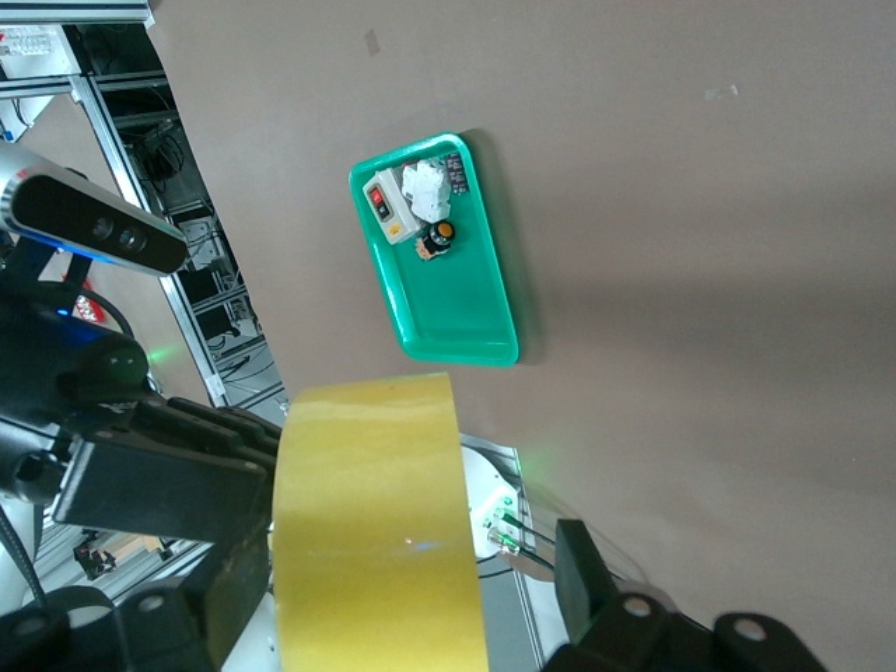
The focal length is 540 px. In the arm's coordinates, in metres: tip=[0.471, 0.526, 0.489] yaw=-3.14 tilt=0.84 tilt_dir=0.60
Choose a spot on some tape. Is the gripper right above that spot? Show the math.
Tape: at (380, 539)
Where the gripper would land: (415, 535)
Error right in the picture ≈ 0.009 m (as if seen from straight overhead; perspective puts the point's pixel left of the landing spot)
Error up in the picture ≈ 0.024 m
Picture right, in the arm's axes = (cos(yaw), sin(yaw)) = (cos(-3.14), sin(-3.14)) = (-1.000, -0.002)
Picture up, in the arm's axes = (-sin(yaw), cos(yaw)) = (0.002, -1.000)
Move = error right × picture right + error up × picture up = 0.009 × (-1.000, -0.002) + 0.024 × (0.002, -1.000) = (-0.009, -0.024) m
Target = tip + move = (0.471, 0.526) + (-0.009, -0.024) = (0.462, 0.502) m
Length of the move = √((-0.009)² + (-0.024)²) = 0.026 m
Lined up (within 0.02 m)? 0.026 ≥ 0.02, so no
